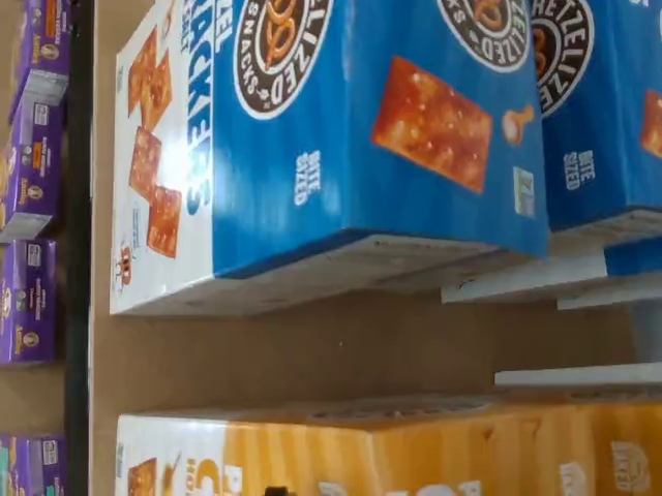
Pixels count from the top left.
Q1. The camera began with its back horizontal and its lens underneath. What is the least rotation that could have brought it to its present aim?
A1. 34 degrees

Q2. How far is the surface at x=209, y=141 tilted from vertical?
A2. 3 degrees

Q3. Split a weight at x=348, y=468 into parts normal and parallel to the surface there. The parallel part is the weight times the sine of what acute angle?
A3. 89 degrees

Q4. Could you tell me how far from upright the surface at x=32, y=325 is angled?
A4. 89 degrees

